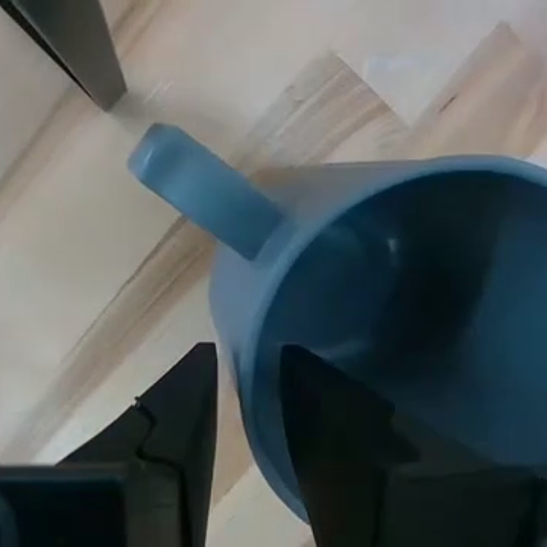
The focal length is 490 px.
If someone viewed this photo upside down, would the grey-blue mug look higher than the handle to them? yes
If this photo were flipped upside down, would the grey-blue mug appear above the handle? yes
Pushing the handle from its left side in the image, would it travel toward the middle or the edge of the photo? the middle
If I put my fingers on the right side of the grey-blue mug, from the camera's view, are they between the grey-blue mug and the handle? no
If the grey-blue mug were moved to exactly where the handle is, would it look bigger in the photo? yes
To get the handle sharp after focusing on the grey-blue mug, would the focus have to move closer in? yes
